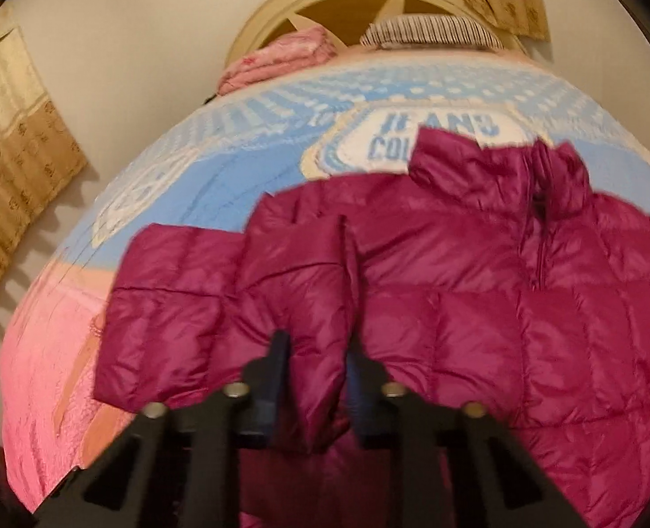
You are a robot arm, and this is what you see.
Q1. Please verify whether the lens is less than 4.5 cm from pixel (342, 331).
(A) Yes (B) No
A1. (B)

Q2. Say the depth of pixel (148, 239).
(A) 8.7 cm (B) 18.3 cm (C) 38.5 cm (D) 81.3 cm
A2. (B)

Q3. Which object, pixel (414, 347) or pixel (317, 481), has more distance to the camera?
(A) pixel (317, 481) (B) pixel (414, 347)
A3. (B)

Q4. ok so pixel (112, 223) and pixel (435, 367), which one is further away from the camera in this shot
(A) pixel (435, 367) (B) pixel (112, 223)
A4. (B)

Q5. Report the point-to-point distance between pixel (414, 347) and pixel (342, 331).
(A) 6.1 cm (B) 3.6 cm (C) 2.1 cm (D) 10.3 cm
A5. (B)

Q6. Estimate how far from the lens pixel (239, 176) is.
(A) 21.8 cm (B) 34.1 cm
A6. (B)

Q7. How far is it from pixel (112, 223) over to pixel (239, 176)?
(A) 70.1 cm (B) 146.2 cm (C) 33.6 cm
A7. (C)

